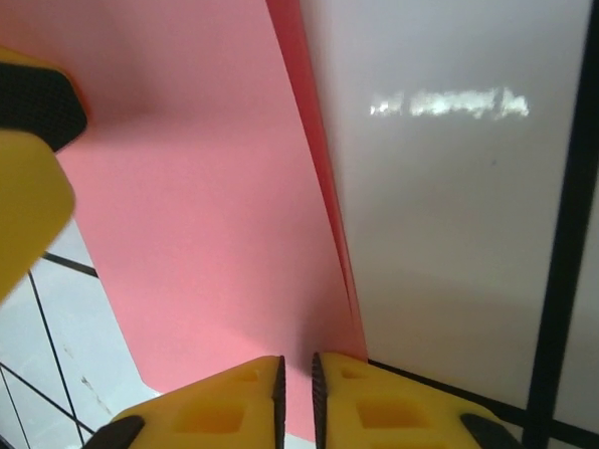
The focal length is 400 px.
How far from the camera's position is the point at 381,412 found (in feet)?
0.231

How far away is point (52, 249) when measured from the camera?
6.22 inches

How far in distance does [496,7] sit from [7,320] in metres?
0.269

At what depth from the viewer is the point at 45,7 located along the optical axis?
0.091 m

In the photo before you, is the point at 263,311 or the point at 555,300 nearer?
the point at 555,300

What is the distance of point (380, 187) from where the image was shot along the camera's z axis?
2.87 inches

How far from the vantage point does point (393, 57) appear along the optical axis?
0.212 feet

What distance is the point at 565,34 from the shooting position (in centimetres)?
5.2

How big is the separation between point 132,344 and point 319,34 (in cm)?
12.4

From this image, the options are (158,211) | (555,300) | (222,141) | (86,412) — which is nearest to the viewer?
(555,300)

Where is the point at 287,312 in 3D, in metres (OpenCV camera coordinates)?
(-0.003, 0.021, 0.094)

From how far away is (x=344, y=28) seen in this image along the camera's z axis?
6.7 cm

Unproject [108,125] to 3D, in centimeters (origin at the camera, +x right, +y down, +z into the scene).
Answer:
(-4.9, -2.5, 9.9)

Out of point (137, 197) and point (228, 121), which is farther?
point (137, 197)

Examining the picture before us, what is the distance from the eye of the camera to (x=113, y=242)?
0.122 meters

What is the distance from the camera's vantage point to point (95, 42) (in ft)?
0.292

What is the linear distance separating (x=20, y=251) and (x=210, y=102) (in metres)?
0.044

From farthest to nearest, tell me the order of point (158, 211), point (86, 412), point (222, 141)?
1. point (86, 412)
2. point (158, 211)
3. point (222, 141)

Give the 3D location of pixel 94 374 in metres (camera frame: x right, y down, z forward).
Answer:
(-0.091, 0.067, 0.173)

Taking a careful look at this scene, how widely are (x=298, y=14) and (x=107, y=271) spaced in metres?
0.104

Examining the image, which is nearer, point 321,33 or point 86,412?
point 321,33

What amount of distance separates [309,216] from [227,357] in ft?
0.183
